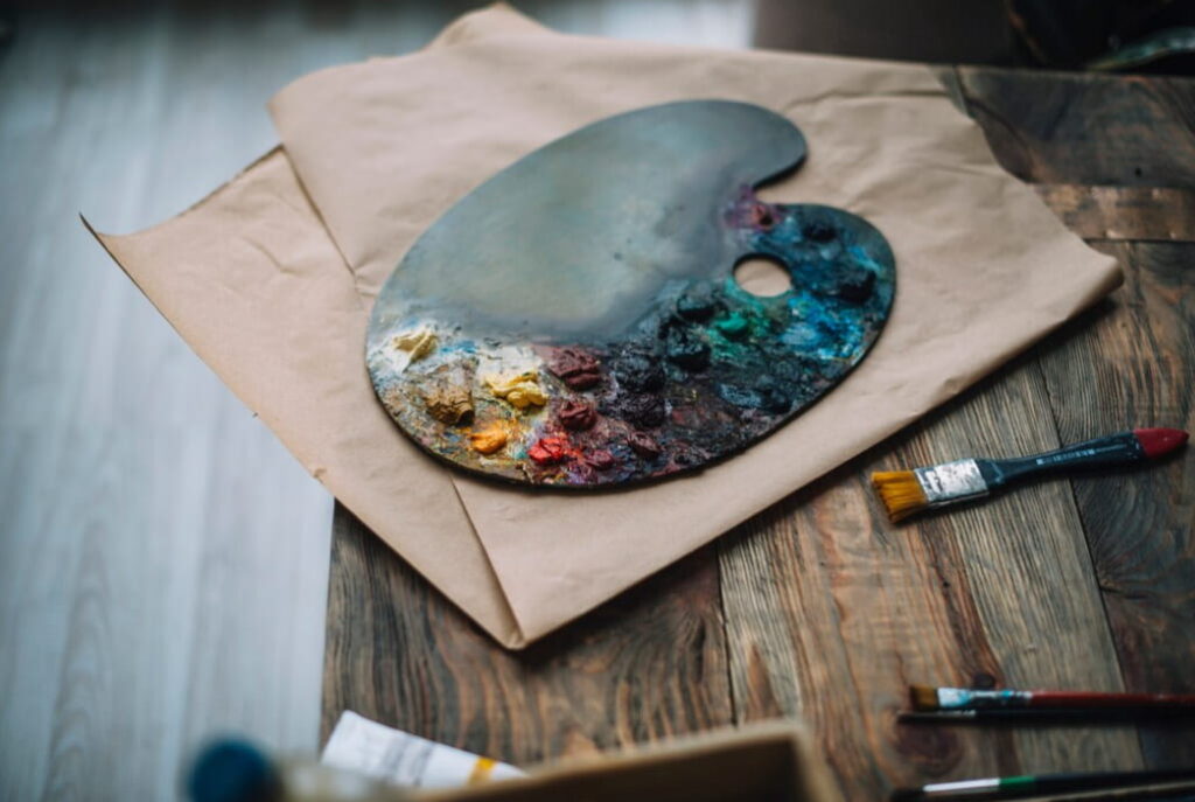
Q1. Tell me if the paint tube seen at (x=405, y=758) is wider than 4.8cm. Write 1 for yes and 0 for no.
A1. 0

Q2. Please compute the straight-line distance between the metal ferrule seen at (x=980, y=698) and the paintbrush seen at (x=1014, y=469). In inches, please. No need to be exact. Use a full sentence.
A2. The Euclidean distance from the metal ferrule seen at (x=980, y=698) to the paintbrush seen at (x=1014, y=469) measures 7in.

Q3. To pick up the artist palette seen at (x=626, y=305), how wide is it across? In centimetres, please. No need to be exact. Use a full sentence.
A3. The artist palette seen at (x=626, y=305) is roughly 25cm across.

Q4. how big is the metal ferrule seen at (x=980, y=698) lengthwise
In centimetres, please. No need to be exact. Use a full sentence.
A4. The true length of the metal ferrule seen at (x=980, y=698), not its pixel size, is 5cm.

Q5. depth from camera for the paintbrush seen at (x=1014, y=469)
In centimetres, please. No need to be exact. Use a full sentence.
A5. From where the picture was taken, the paintbrush seen at (x=1014, y=469) is about 99cm away.

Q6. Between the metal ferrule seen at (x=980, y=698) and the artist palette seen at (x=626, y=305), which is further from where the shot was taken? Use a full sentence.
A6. Of the artist palette seen at (x=626, y=305) and the metal ferrule seen at (x=980, y=698), the more remote from the camera is the artist palette.

